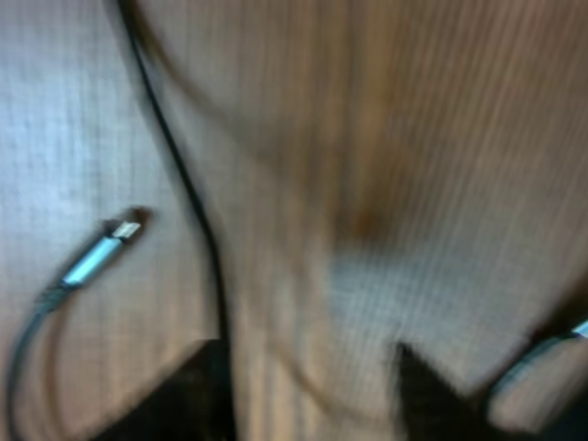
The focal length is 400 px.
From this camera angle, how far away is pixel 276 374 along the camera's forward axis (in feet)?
0.493

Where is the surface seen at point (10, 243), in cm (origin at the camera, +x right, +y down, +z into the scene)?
(-9.9, 0.8, 14.2)

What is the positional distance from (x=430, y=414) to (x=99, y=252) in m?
0.120

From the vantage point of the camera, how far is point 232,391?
15.5 cm

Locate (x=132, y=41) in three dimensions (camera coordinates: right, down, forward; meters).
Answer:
(-0.047, -0.053, 0.119)

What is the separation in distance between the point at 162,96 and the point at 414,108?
0.077 m

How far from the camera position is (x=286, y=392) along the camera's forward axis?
6.01 inches

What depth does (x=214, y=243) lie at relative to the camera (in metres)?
0.136

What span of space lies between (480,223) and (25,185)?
151mm

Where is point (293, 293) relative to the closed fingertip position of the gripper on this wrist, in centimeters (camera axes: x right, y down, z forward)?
(-0.3, -0.8, 4.5)

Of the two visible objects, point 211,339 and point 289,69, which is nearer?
point 289,69

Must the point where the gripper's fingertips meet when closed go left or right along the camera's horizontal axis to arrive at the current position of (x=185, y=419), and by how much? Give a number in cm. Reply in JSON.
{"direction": "left", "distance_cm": 2.2}

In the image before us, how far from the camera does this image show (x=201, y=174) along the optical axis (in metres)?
0.130

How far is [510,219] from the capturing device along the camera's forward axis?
0.126 metres

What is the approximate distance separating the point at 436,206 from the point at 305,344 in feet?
0.223

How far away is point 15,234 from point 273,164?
94 mm

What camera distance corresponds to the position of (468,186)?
0.124m

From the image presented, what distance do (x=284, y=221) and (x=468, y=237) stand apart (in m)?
0.061

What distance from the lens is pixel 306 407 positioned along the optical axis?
15.4cm

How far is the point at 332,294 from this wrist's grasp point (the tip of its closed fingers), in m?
0.046

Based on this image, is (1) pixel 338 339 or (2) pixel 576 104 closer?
(2) pixel 576 104

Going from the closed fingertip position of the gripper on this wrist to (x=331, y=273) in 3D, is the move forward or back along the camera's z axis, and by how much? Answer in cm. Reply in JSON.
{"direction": "forward", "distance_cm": 4.1}

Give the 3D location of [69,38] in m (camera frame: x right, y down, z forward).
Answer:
(-0.066, -0.054, 0.119)

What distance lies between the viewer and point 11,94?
0.414 ft

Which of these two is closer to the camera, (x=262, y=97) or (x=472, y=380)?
(x=262, y=97)
